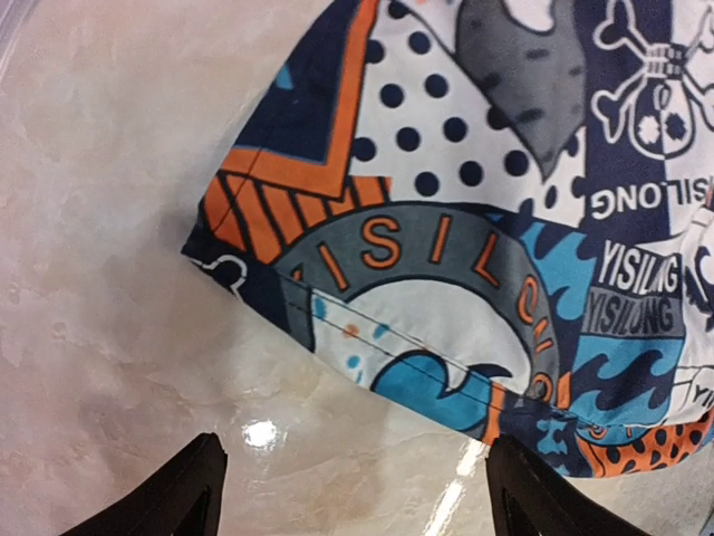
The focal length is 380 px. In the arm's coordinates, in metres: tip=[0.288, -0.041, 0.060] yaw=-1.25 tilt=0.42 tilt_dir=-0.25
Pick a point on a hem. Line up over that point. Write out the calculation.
Hem: pixel (368, 346)
Where the gripper would land: (321, 378)
Offset right in the image ≈ 0.018 m
Offset up in the image ≈ 0.016 m
Image right, in the arm's axes = (cos(yaw), sin(yaw)) = (cos(-1.25), sin(-1.25)) = (0.315, -0.949)
Image up, in the arm's axes = (-sin(yaw), cos(yaw)) = (0.949, 0.315)
Move = offset right × image right + offset up × image up = 0.018 × (0.315, -0.949) + 0.016 × (0.949, 0.315) = (0.021, -0.012) m
Goal = tip + move = (0.288, -0.041) + (0.021, -0.012) = (0.309, -0.053) m
Length of the move = √(0.021² + (-0.012)²) = 0.024 m
Lined up to begin with (within 0.02 m)? 0.024 ≥ 0.02, so no
